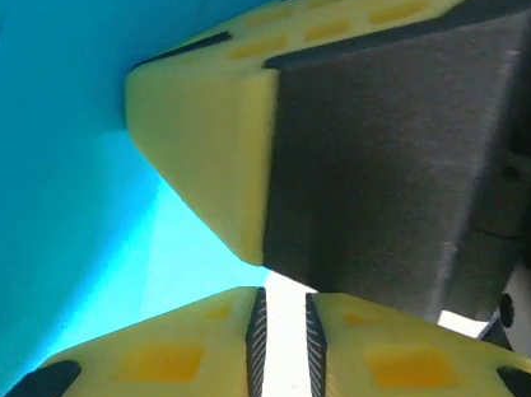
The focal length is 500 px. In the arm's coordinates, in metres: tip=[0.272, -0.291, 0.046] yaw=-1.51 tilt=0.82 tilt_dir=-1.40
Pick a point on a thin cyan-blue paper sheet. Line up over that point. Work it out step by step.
Thin cyan-blue paper sheet: at (50, 242)
Spot straight below the gripper: (174, 231)
Offset right in the picture ≈ -0.027 m
Offset up in the picture ≈ 0.011 m (as if seen from straight overhead; perspective puts the point's pixel below the landing spot)
Picture right, in the arm's axes = (cos(yaw), sin(yaw)) = (cos(-1.51), sin(-1.51)) = (0.061, -0.998)
Picture up, in the arm's axes = (-sin(yaw), cos(yaw)) = (0.998, 0.061)
Move = offset right × picture right + offset up × picture up = -0.027 × (0.061, -0.998) + 0.011 × (0.998, 0.061) = (0.009, 0.028) m
Goal = tip + move = (0.272, -0.291) + (0.009, 0.028) = (0.281, -0.263) m
Distance to move = √(0.009² + 0.028²) = 0.029 m
Lined up before the move (within 0.02 m)? 0.029 ≥ 0.02, so no
